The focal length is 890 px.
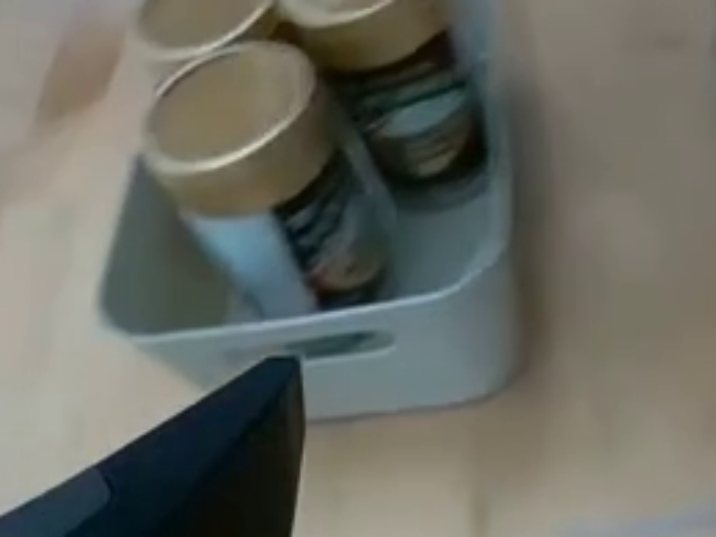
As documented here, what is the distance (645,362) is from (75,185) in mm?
305

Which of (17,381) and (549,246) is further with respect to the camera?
(17,381)

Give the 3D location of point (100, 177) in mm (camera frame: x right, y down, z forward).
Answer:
(-132, -47, 471)

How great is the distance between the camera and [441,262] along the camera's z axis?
36.9cm

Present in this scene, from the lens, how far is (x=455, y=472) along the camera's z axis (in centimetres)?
31.7

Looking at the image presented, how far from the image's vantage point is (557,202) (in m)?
0.370

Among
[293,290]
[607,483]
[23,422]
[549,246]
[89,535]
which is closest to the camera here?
[89,535]

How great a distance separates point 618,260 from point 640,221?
2.0cm

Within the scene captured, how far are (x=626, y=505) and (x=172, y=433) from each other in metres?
0.240

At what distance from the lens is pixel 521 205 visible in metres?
0.376

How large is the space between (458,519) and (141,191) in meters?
0.164

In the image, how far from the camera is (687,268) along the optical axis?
33.4cm

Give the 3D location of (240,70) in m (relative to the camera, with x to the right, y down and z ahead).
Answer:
(-0.038, -0.066, 0.298)

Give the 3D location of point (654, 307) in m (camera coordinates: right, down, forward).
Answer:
(0.112, 0.014, 0.329)

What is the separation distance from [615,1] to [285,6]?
19.5 centimetres

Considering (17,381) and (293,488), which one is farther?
(17,381)

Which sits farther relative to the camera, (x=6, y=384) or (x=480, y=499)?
(x=6, y=384)

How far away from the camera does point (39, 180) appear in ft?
1.589

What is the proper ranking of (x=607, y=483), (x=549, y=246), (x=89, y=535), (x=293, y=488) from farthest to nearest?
(x=549, y=246) → (x=607, y=483) → (x=293, y=488) → (x=89, y=535)

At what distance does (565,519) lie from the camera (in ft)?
0.967

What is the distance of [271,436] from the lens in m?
0.092

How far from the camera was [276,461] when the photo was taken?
0.311 feet

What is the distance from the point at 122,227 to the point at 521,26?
0.230 m
